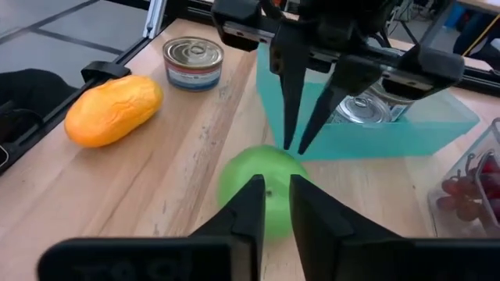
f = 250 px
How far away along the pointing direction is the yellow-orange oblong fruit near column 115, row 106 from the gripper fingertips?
~148 millimeters

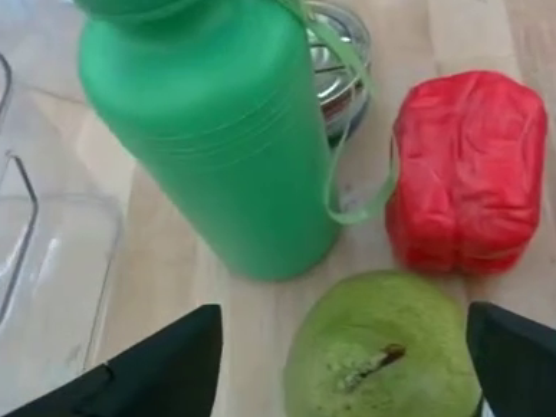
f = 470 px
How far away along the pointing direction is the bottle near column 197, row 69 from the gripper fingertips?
~35 millimeters

